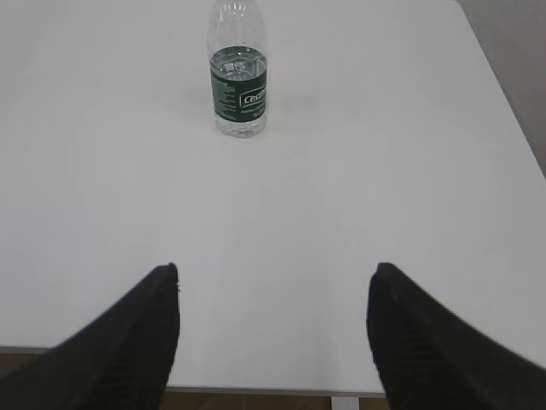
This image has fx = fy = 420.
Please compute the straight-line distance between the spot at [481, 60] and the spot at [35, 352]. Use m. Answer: That's roughly 0.614 meters.
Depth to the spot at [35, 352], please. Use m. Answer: It's roughly 0.332 meters from the lens.
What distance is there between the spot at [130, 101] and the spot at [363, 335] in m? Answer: I'd say 0.368 meters.
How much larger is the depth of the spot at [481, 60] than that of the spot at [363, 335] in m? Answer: Roughly 0.235 meters farther from the camera.
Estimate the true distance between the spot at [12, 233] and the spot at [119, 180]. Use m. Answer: About 0.104 meters.
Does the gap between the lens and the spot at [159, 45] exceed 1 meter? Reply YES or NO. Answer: NO
